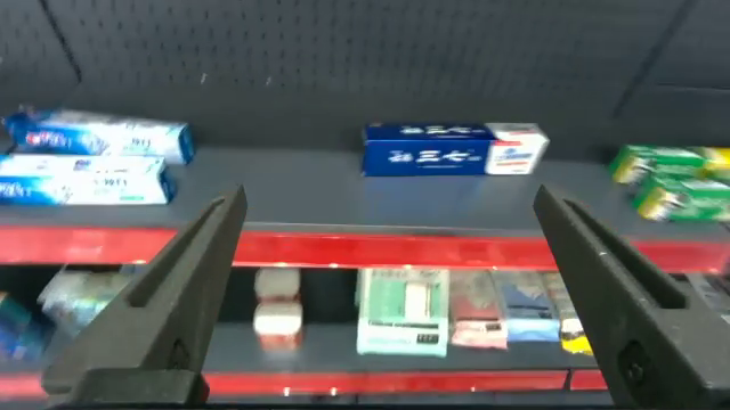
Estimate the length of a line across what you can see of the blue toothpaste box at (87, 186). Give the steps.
Actual size: about 4.7 cm
Opposite edges: (87, 156), (87, 204)
Size in pixels = 204 - 156 = 48 px
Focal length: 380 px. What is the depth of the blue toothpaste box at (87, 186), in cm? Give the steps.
Distance = focal length * actual size / size in pixels = 380 * 4.7 / 48 = 37.2 cm
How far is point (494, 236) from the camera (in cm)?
39.2
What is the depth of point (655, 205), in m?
0.44
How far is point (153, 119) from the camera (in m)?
0.49
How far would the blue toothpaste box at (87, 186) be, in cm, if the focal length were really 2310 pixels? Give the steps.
Distance = focal length * actual size / size in pixels = 2310 * 4.7 / 48 = 226.2 cm
